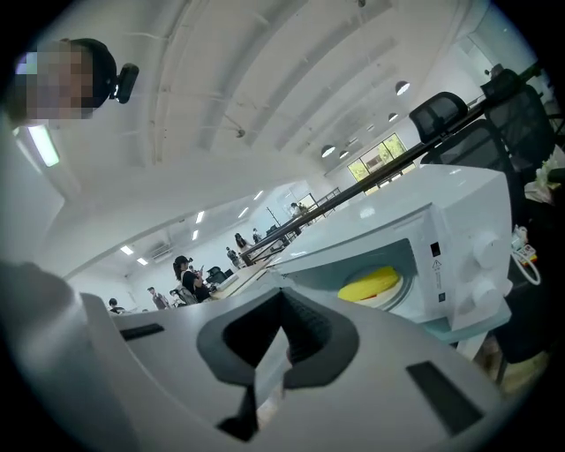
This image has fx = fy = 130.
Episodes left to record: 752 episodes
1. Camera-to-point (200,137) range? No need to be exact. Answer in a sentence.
Seen from the camera, point (200,137) lies at a depth of 237 centimetres.
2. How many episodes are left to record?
752 episodes
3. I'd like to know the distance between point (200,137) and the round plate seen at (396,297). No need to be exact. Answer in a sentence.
The straight-line distance between point (200,137) and the round plate seen at (396,297) is 364 centimetres.
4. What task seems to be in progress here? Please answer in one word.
Microwaving
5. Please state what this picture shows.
The picture shows a gripper in front of a white microwave-like appliance that holds a yellow object on a round plate, inside a large white room.
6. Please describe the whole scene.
A gripper with dark pads is in the foreground, facing an open white appliance with knobs that has a yellow item on a round dish inside. Black mesh office chairs stand to the right, and several people are visible in the background. The room is bright and white, with ceiling lights and windows.
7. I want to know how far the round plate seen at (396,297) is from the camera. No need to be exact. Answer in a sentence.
The distance between the lens and the round plate seen at (396,297) is 22 centimetres.
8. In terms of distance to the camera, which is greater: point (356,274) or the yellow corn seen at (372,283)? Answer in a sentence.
Seen from the camera, of point (356,274) and the yellow corn seen at (372,283) the further one is point (356,274).
